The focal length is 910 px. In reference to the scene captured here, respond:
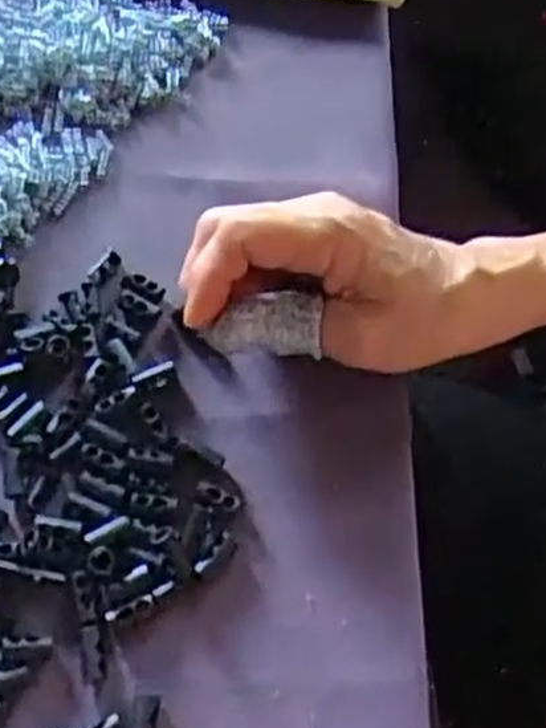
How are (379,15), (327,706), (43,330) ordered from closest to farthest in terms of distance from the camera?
(327,706)
(43,330)
(379,15)

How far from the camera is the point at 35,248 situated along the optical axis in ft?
1.286

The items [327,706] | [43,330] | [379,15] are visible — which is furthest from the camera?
[379,15]

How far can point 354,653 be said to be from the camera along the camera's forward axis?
33.9cm

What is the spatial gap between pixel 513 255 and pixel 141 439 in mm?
163

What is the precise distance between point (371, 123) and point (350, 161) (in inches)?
0.85

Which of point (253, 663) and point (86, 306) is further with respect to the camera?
point (86, 306)

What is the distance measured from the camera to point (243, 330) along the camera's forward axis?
343 millimetres

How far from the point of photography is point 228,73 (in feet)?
1.441

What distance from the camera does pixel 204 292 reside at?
0.335m

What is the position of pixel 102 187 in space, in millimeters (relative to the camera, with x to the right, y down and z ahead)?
(-78, -80, 406)

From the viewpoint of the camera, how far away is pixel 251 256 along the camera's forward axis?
1.082 ft

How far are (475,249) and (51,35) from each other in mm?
229

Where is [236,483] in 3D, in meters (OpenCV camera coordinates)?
(-0.014, 0.046, 0.361)

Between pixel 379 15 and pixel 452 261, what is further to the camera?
pixel 379 15

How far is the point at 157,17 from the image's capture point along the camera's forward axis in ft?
1.434

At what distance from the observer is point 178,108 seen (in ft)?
1.397

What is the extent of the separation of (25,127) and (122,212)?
0.210 feet

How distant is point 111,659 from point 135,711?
0.019 metres

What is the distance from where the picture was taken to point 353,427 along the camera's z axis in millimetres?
367

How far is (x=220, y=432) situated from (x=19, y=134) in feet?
0.556

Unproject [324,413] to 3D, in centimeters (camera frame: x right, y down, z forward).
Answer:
(2.0, 1.9, 37.0)
